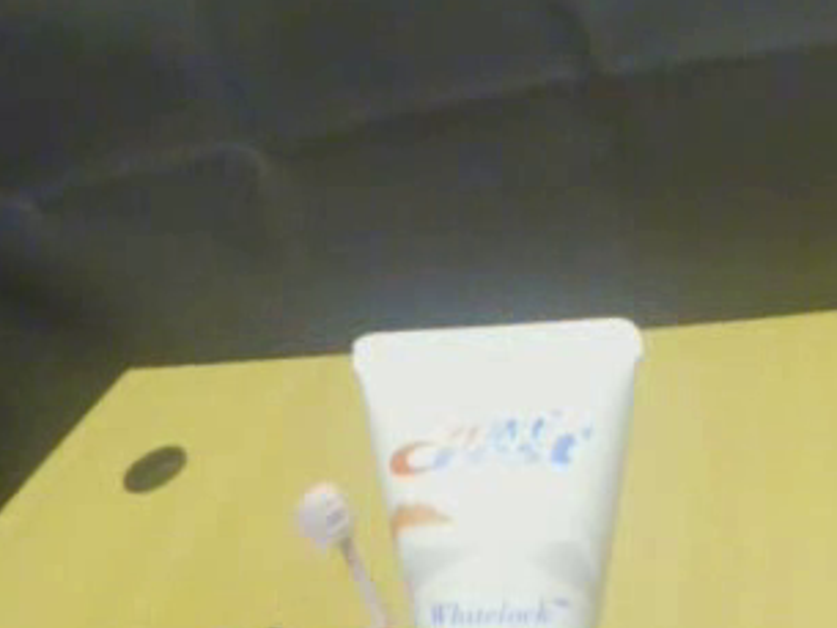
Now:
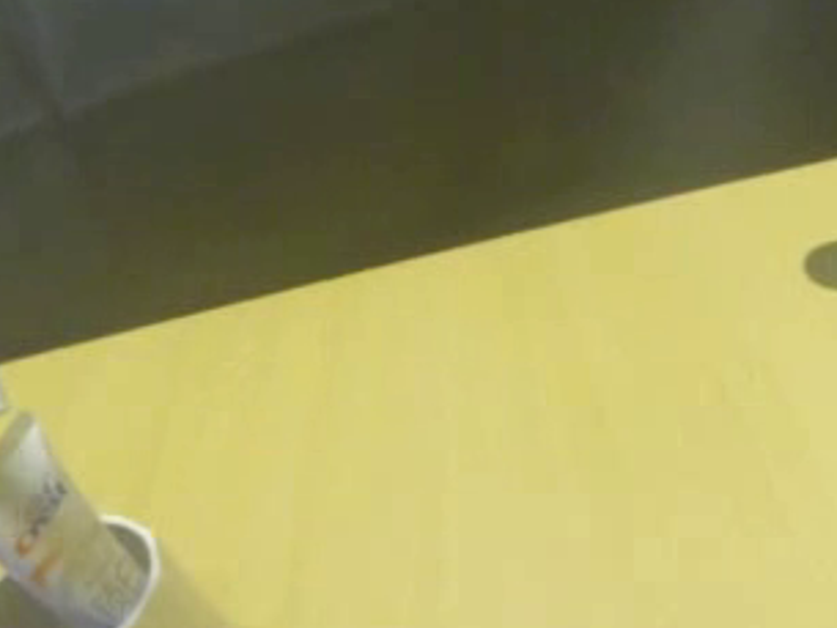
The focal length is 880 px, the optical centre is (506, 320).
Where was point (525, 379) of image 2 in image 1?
out of view
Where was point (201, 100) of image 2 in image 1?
[786, 82]
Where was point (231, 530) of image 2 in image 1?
out of view
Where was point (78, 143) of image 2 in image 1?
[617, 110]
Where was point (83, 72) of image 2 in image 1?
[640, 29]
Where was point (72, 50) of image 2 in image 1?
[629, 1]
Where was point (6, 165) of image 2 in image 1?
[516, 123]
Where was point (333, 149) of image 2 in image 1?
out of view
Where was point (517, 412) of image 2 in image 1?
out of view
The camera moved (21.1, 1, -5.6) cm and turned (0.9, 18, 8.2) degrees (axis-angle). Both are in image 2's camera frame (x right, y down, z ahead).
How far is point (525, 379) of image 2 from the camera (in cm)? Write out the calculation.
Same point in image 1: out of view, so can't triangulate
Depth ~ 49.4 cm
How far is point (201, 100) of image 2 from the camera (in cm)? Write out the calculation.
Same point in image 1: (786, 82)
Lens distortion: too large to triangulate
Depth ~ 61.5 cm
